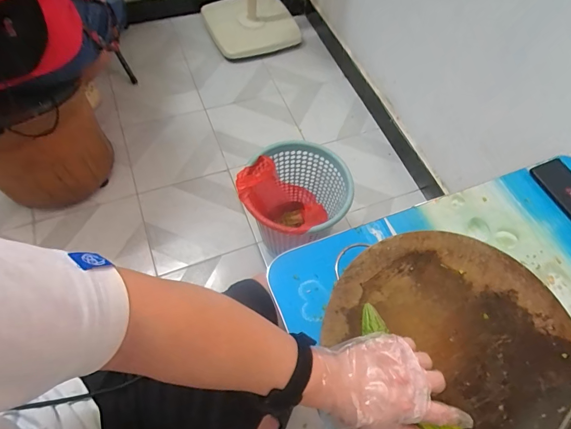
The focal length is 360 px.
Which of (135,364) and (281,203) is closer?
(135,364)

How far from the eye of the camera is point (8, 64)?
832 millimetres

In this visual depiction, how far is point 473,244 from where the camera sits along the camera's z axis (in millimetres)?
519

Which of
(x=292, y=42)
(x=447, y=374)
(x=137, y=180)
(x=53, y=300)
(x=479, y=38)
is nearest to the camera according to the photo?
(x=53, y=300)

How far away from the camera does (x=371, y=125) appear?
1.369 metres

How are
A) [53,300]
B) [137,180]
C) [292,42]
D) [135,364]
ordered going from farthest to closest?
[292,42], [137,180], [135,364], [53,300]

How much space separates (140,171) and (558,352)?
120.0 cm

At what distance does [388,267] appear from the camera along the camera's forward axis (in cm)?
50.0

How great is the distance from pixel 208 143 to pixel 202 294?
109.8cm

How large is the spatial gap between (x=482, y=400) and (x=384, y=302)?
16.1 cm

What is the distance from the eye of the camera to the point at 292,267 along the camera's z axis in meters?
0.554

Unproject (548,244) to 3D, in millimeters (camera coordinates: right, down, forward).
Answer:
(442, 50, 575)

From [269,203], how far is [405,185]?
0.489 metres

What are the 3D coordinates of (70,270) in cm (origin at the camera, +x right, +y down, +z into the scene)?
(-14.5, 3.9, 25.1)

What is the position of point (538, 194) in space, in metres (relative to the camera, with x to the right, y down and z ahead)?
(0.458, -0.036, 0.621)

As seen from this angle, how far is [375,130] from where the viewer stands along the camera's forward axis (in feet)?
4.460

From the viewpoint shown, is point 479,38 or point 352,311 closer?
point 352,311

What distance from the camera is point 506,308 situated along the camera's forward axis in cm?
46.9

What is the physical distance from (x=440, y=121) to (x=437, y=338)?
90.6cm

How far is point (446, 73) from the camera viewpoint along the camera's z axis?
114.5cm

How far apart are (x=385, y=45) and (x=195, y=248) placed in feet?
3.291

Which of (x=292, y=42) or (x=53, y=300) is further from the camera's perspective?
(x=292, y=42)

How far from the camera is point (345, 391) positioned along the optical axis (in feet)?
1.180
